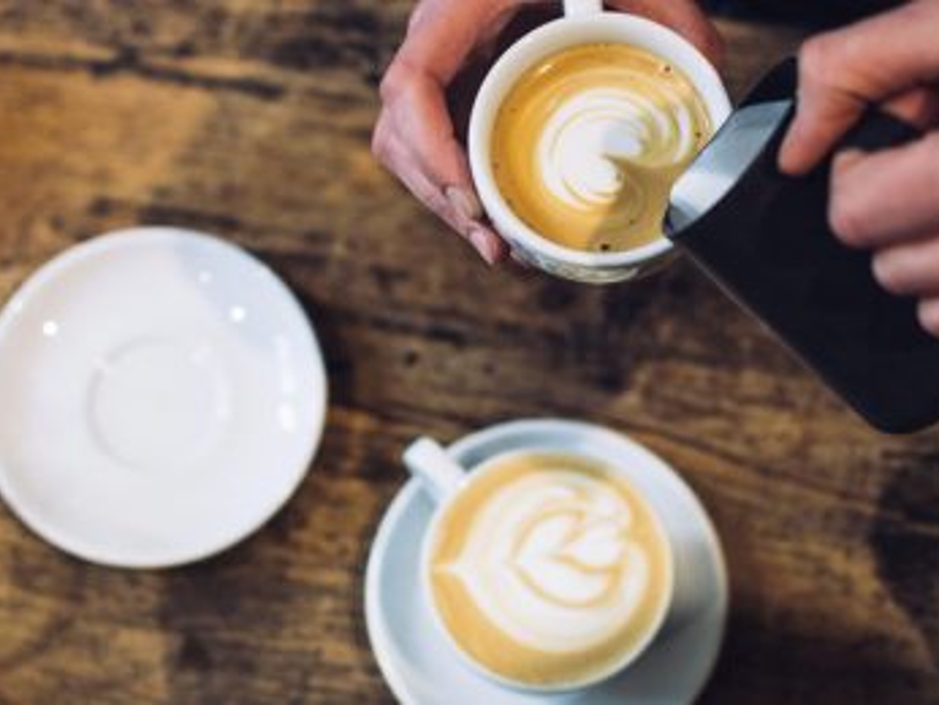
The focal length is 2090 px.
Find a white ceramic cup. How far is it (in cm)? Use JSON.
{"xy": [454, 484], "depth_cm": 80.4}
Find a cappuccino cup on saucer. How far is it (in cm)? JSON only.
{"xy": [544, 565], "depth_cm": 80.2}
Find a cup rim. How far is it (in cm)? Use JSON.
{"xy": [503, 85], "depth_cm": 74.0}
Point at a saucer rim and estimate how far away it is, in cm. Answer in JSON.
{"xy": [44, 283], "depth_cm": 86.0}
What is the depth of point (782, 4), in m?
0.890
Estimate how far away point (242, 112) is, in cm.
88.8
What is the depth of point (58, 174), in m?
0.887
